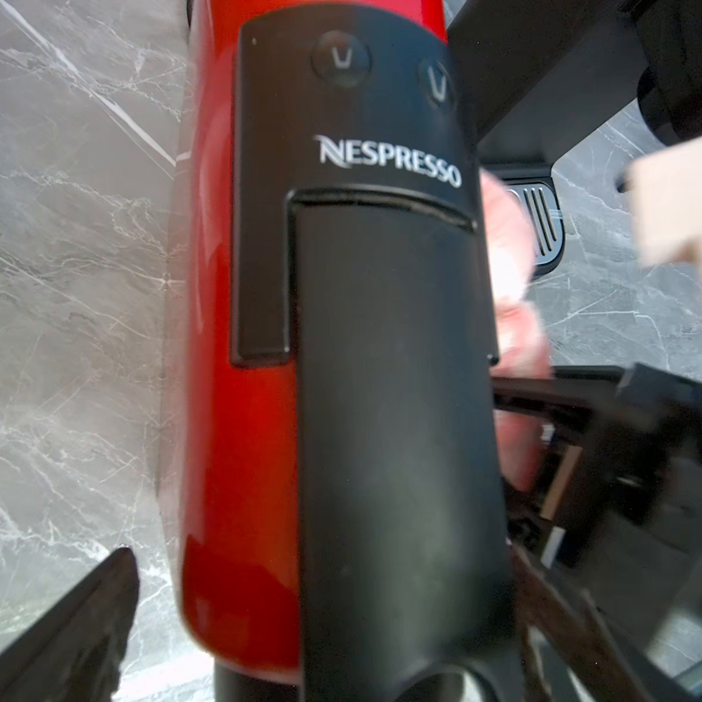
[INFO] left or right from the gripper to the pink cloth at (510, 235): right
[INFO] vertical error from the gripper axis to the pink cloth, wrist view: up by 5.4 centimetres
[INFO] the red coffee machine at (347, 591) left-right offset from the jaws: right by 0.4 centimetres
